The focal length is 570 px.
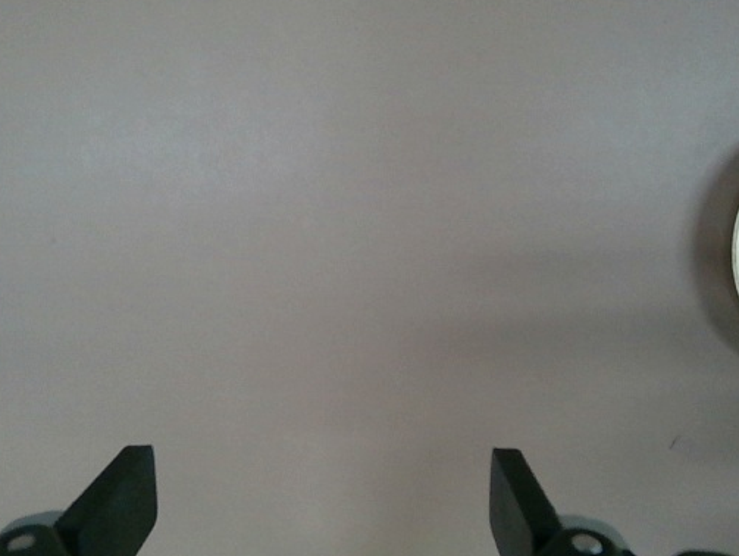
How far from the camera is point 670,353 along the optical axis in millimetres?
657

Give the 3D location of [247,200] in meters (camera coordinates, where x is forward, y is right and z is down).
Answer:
(0.630, -0.136, -0.086)

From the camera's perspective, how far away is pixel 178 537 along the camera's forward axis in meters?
0.69

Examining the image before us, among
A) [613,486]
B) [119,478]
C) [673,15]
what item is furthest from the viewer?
[613,486]

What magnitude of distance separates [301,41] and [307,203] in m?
0.17

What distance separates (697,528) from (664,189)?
1.338 feet

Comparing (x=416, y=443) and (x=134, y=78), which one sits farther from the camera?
(x=416, y=443)

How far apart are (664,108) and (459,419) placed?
0.41 meters

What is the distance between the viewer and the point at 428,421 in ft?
2.20

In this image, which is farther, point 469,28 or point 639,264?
point 639,264

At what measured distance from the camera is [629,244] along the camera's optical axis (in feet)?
2.09

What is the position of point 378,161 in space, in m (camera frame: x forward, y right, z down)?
(0.623, 0.009, -0.128)

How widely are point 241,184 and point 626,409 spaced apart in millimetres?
511

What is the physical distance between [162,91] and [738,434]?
76.5cm

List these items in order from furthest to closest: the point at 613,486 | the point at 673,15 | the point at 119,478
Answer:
the point at 613,486 → the point at 673,15 → the point at 119,478

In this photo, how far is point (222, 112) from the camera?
0.62 meters

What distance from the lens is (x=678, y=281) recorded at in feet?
2.11

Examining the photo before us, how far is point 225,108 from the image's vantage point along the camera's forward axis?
61.5 cm

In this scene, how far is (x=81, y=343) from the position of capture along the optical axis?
25.90 inches

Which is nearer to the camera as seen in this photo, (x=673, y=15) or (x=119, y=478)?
(x=119, y=478)

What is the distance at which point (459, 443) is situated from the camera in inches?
26.53

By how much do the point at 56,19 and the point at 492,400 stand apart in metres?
0.65

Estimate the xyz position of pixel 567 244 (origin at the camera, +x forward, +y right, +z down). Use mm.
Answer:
(637, 221, -37)
